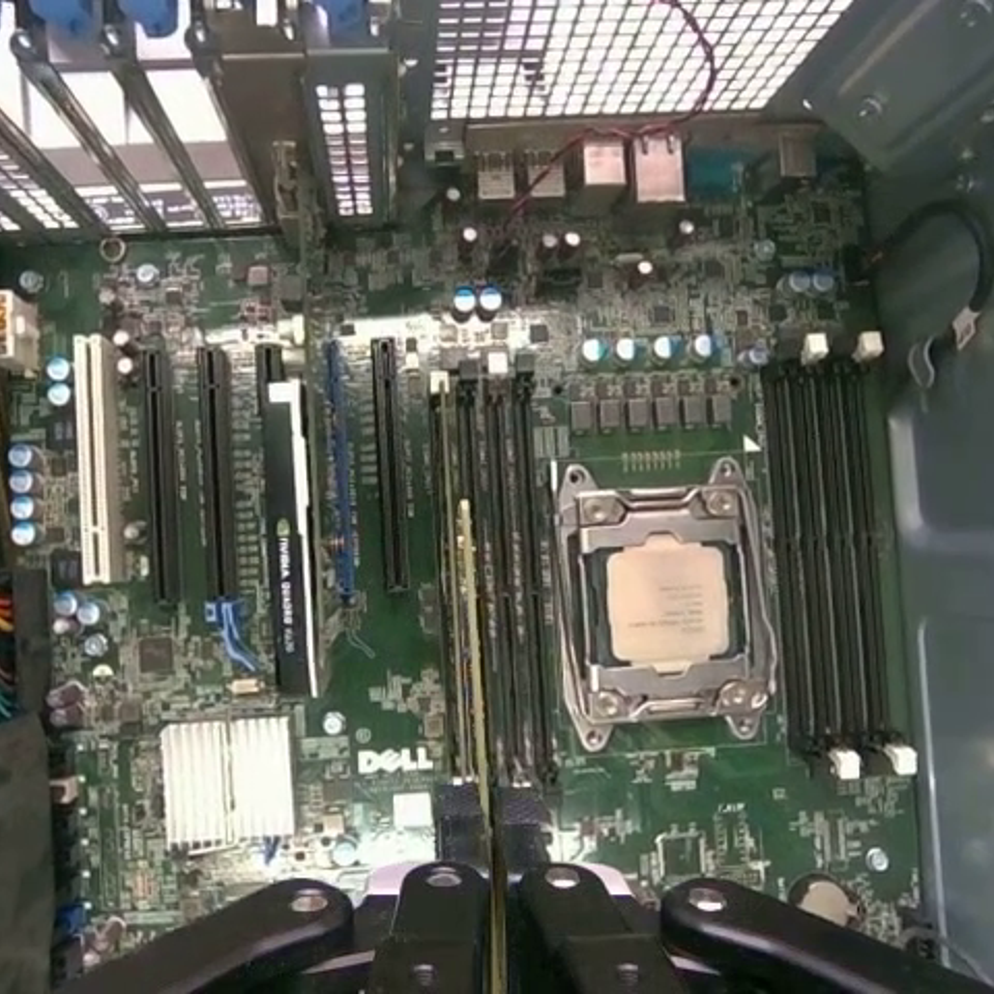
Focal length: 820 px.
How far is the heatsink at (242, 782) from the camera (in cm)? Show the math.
Physical size ≈ 4.3 cm
Opposite edges: (165, 788), (291, 779)
Size in the image = √((291 − 165)² + (788 − 779)²) = 126 px
Distance = focal length × physical size ÷ size in the image = 820 × 4.3 ÷ 126 = 28.0 cm
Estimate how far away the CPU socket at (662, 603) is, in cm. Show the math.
Physical size ≈ 8.2 cm
Opposite edges: (653, 489), (672, 718)
Size in the image = √((672 − 653)² + (718 − 489)²) = 230 px
Distance = focal length × physical size ÷ size in the image = 820 × 8.2 ÷ 230 = 29.2 cm
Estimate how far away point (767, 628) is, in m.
0.296
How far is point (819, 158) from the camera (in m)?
0.303
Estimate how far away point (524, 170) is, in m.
0.290
